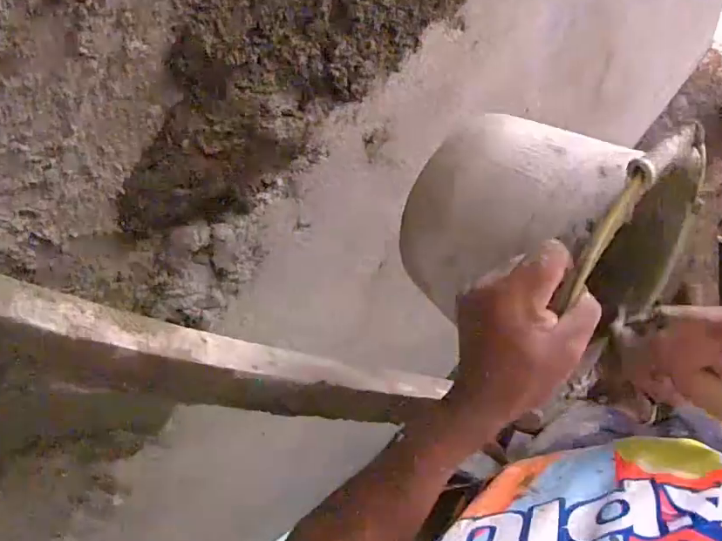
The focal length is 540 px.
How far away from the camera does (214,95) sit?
1.319 feet

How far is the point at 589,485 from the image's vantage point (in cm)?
33.4

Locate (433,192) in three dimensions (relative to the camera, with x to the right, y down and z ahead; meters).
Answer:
(0.061, -0.066, 0.447)

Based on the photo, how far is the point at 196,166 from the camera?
442 mm

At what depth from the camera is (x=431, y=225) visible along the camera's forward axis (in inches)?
17.60

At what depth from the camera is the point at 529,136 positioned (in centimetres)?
41.6

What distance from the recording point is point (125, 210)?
0.429 m

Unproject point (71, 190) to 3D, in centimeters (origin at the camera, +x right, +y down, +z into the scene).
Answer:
(-22.6, -5.7, 36.7)

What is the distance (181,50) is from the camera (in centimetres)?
35.7

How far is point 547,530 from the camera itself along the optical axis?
0.290 m

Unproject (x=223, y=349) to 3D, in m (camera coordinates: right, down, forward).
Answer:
(-0.124, 0.070, 0.466)

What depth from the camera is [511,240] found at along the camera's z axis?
0.372 m
